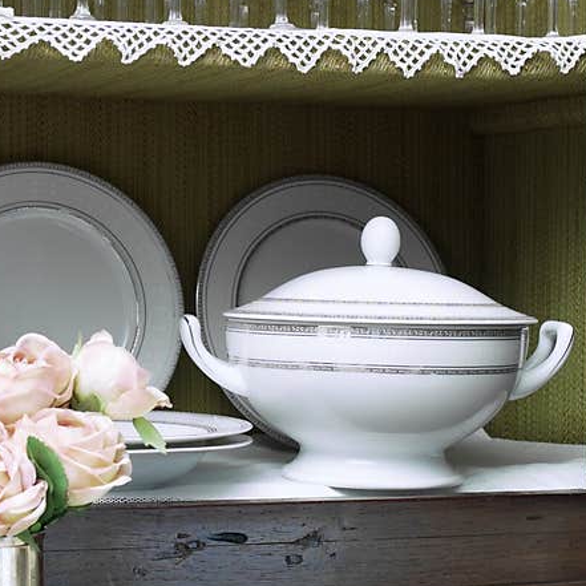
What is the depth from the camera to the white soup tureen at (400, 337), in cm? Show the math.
Edges: (254, 300), (460, 483)
True span across the view ≈ 23.8 cm
Apparent span = sqrt((460 - 254)^2 + (483 - 300)^2) = 276 px
Focal length ≈ 1590 px
Distance from the camera = focal length * true span / apparent span = 1590 * 23.8 / 276 = 137.1 cm
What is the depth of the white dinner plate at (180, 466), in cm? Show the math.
Edges: (129, 456), (251, 443)
True span across the view ≈ 10.5 cm
Apparent span = sqrt((251 - 129)^2 + (456 - 443)^2) = 123 px
Distance from the camera = focal length * true span / apparent span = 1590 * 10.5 / 123 = 135.7 cm
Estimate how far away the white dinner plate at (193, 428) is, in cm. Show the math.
Edges: (118, 429), (252, 425)
True span across the view ≈ 12.5 cm
Apparent span = sqrt((252 - 118)^2 + (429 - 425)^2) = 134 px
Distance from the camera = focal length * true span / apparent span = 1590 * 12.5 / 134 = 148.3 cm
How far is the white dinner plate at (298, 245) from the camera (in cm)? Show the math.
Edges: (196, 315), (420, 227)
True span across the view ≈ 25.6 cm
Apparent span = sqrt((420 - 196)^2 + (315 - 227)^2) = 241 px
Distance from the camera = focal length * true span / apparent span = 1590 * 25.6 / 241 = 168.9 cm
